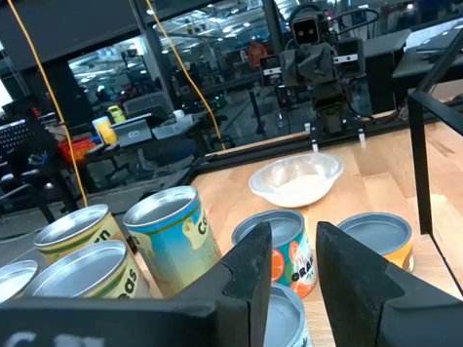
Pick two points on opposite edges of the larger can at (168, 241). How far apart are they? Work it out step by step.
True span ≈ 6.2 cm
Edge pixels: (143, 255), (207, 221)
Apparent span = √((207 − 143)² + (255 − 221)²) = 72 px
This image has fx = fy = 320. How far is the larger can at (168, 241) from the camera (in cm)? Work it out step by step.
Depth = focal length × true span / apparent span = 320 × 6.2 / 72 = 27.6 cm
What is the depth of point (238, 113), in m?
3.58
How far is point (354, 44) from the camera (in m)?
0.52
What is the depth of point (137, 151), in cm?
251.6
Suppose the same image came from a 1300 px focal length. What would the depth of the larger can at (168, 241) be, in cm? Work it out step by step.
Depth = focal length × true span / apparent span = 1300 × 6.2 / 72 = 111.9 cm
